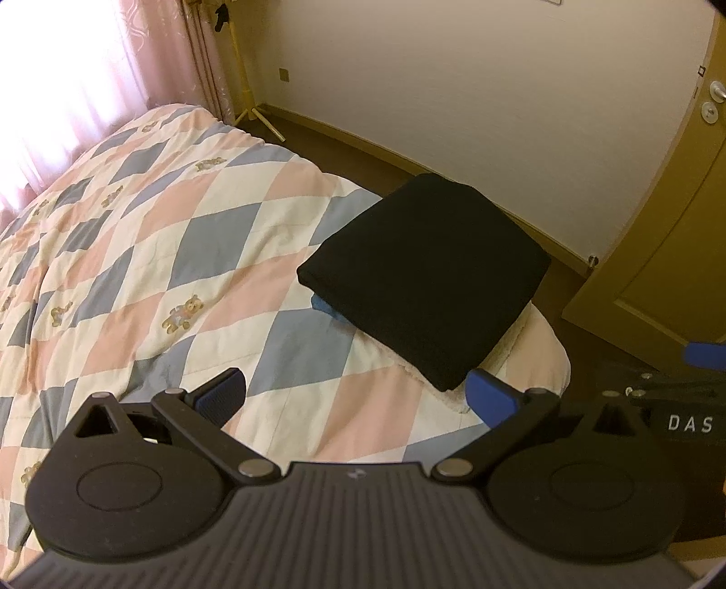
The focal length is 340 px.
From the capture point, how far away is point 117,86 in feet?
3.76

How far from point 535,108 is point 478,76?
247 mm

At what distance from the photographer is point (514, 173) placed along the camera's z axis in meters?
1.23

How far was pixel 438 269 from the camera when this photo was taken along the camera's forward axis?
39.2cm

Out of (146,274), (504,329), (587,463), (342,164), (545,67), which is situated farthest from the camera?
(342,164)

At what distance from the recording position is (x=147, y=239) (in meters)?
0.56

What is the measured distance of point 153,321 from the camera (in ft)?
1.67

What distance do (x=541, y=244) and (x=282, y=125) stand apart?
1653mm

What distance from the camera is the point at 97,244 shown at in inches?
24.88

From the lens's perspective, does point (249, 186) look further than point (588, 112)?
No

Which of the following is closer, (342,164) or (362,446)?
(362,446)

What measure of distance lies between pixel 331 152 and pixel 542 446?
186.8 centimetres

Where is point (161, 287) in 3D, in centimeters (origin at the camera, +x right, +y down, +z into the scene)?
(-35.0, -0.5, 53.9)

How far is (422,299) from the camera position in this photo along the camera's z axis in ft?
1.22

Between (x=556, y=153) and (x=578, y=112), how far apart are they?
0.658 feet

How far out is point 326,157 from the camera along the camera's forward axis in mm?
1724

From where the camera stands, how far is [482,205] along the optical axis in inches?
17.40

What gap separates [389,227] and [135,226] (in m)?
0.52

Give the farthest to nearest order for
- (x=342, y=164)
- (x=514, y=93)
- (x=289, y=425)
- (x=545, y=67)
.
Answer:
(x=342, y=164) → (x=514, y=93) → (x=545, y=67) → (x=289, y=425)

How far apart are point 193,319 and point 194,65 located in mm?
1610

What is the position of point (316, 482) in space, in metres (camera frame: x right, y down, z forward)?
(-0.008, 0.037, 0.058)

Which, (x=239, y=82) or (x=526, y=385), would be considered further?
(x=239, y=82)

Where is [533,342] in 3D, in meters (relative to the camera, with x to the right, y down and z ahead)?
(0.270, 0.080, 0.466)
